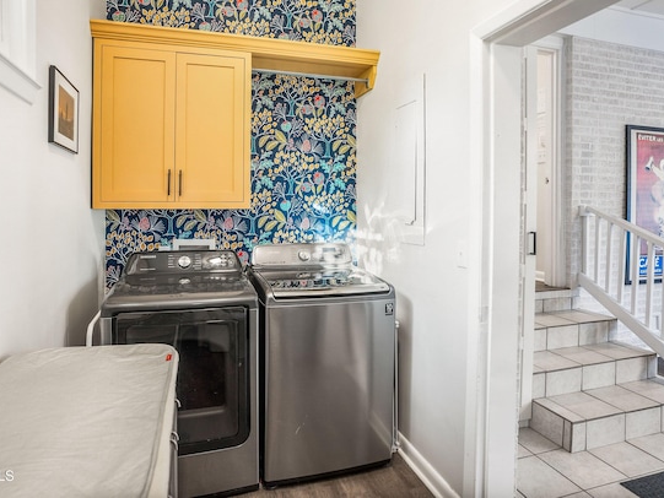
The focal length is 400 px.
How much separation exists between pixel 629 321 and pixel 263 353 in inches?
115

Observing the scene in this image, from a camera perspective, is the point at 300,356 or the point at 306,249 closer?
the point at 300,356

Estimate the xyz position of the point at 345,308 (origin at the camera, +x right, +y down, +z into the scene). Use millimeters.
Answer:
(65, 302, 2055)

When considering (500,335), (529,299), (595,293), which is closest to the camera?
(500,335)

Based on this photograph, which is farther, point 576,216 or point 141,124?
point 576,216

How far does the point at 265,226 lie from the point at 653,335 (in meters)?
3.02

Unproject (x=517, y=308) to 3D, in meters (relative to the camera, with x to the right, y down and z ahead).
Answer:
(0.77, 0.25, 1.72)

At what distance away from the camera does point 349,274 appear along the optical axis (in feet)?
8.20

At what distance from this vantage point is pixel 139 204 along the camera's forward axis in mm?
2195

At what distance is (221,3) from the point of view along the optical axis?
104 inches

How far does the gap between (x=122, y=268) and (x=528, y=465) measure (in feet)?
8.72

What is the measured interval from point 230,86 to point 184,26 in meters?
0.65

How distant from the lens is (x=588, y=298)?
11.6 ft

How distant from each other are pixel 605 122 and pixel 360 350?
316 cm

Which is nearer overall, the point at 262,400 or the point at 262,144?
the point at 262,400

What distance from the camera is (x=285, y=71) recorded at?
2.67 meters

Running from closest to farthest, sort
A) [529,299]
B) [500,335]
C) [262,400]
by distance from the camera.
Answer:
[500,335]
[262,400]
[529,299]

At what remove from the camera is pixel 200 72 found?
2267 mm

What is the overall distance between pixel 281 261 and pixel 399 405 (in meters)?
1.13

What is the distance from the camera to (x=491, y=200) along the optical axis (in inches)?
65.7

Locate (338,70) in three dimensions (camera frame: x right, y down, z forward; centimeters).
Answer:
(4, -119, 270)

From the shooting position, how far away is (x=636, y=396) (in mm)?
2786

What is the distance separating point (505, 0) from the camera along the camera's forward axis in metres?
1.53
